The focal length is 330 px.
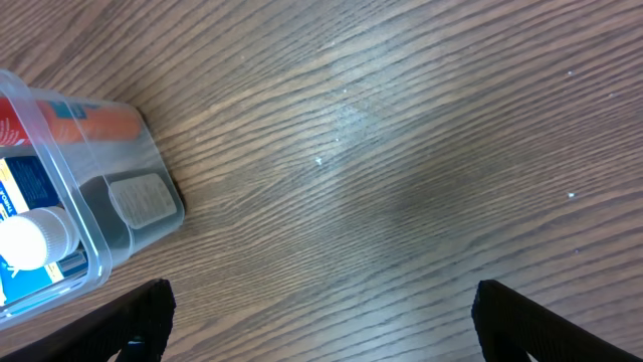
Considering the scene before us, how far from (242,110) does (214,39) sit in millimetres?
56

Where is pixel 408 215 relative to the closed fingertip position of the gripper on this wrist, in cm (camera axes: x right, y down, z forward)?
(6.5, -0.9, 14.1)

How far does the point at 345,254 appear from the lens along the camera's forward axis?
0.251 m

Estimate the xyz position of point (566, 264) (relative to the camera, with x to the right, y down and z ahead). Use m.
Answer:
(0.168, 0.058, 0.219)

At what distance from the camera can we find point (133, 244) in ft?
0.692

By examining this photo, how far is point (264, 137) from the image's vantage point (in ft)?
0.818

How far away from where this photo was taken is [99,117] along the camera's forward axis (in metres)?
0.223

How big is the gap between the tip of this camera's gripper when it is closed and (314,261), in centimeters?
16.5

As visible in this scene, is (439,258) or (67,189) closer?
(67,189)

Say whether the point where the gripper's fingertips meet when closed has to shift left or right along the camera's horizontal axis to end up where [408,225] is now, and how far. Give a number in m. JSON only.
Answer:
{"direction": "right", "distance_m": 0.066}

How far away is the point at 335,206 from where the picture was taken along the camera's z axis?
0.247 meters

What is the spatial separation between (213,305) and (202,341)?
4.0 cm

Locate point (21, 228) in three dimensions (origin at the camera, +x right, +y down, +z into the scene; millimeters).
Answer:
(-149, 25, 162)

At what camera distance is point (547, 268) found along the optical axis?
222 mm

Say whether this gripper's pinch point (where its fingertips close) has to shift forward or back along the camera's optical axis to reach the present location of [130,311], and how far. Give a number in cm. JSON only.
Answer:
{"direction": "back", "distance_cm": 1.9}

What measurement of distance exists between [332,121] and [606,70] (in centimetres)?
17.2

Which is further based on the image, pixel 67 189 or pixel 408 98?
pixel 408 98

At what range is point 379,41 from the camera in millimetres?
221

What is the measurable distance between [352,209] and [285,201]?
0.170 ft

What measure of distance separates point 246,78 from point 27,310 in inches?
7.76

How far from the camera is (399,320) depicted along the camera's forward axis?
251mm

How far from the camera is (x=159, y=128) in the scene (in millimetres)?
267

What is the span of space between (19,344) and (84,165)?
296 mm

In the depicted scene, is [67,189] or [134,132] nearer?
[67,189]

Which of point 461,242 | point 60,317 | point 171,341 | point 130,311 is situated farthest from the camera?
point 60,317

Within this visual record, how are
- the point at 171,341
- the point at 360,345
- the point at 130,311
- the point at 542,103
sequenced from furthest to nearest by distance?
the point at 171,341 > the point at 360,345 > the point at 542,103 > the point at 130,311

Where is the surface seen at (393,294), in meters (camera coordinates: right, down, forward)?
(0.057, 0.087, 0.248)
